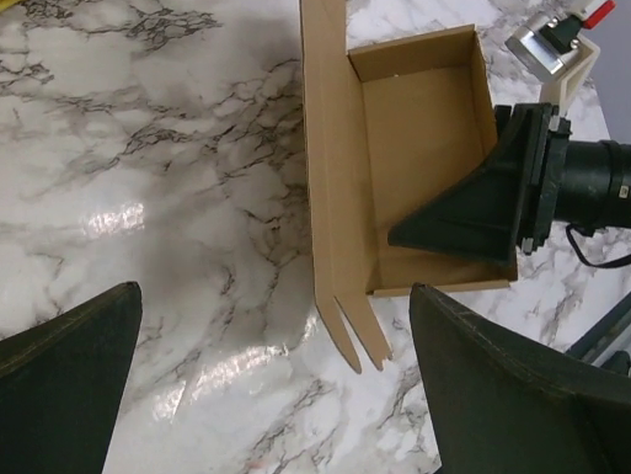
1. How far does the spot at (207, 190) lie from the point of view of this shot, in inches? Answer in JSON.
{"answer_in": 12.2}
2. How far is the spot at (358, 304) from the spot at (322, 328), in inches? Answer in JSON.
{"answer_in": 2.7}
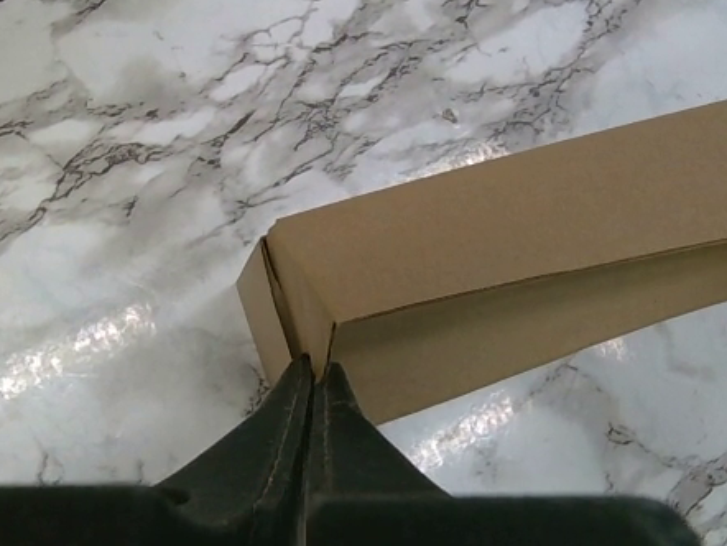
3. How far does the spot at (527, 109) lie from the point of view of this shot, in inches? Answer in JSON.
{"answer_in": 11.0}
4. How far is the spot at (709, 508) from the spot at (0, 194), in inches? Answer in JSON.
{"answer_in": 12.3}
